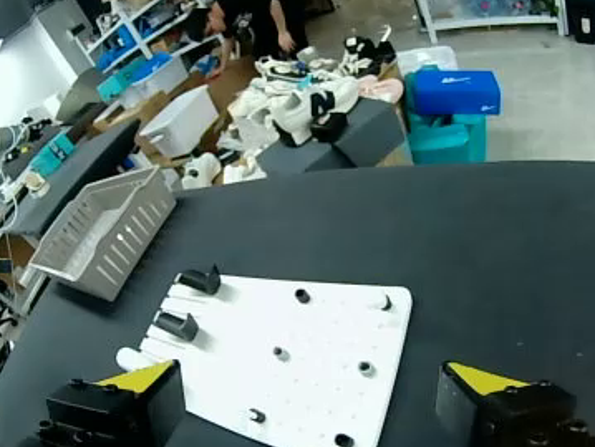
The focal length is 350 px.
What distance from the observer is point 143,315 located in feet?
1.418

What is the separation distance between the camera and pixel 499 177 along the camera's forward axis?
0.336 m

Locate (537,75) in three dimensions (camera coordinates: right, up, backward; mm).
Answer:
(1502, 966, -1686)

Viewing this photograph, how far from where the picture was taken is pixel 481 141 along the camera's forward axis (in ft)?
3.864

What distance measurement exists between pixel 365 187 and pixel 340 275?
0.420 feet

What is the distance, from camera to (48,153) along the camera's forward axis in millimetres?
1760

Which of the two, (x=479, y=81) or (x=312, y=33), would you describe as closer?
(x=479, y=81)

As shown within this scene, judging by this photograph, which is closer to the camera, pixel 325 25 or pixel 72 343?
pixel 72 343

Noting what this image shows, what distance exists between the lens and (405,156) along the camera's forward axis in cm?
106.0

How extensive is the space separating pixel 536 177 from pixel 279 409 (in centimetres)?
34.6

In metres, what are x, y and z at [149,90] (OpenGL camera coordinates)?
(-1.133, 1.028, -2.377)

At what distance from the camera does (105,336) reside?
43.8 cm

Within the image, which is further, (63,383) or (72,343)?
(72,343)

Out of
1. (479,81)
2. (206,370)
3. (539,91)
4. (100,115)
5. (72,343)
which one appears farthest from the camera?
(100,115)

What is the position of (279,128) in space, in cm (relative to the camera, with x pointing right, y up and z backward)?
(-4.5, 23.2, -82.8)

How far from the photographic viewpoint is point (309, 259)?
1.233 feet

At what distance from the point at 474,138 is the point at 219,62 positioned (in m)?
2.898

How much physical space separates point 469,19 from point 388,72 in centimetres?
199.4

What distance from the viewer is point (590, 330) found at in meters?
0.190

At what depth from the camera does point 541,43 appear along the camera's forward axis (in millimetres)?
1927

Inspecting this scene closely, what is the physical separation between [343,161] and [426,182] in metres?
0.416

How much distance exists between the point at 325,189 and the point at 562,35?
9.696 ft

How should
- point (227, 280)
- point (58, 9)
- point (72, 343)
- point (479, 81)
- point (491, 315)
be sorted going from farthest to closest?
point (58, 9) > point (479, 81) > point (72, 343) > point (227, 280) > point (491, 315)
